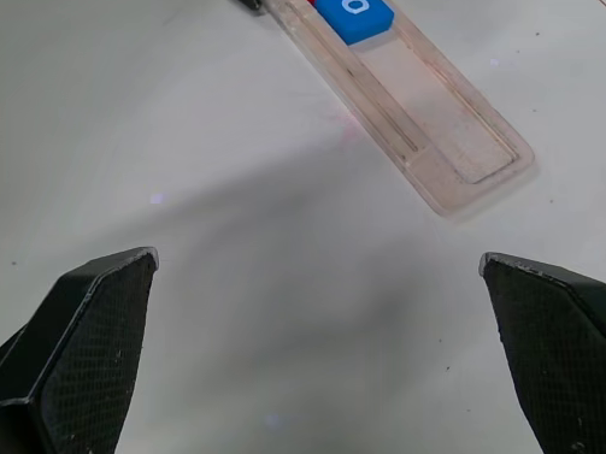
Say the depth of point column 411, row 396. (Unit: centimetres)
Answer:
18.0 centimetres.
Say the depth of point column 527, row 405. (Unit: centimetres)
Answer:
8.7 centimetres.
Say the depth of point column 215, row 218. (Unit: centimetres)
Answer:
20.5 centimetres.
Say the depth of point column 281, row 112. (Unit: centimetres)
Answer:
24.0 centimetres.
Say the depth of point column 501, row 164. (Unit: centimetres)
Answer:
24.3 centimetres.
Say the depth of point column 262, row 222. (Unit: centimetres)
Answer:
20.9 centimetres.
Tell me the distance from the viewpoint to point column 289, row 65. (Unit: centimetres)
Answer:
25.4 centimetres.
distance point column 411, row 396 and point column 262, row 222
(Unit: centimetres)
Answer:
9.3 centimetres.
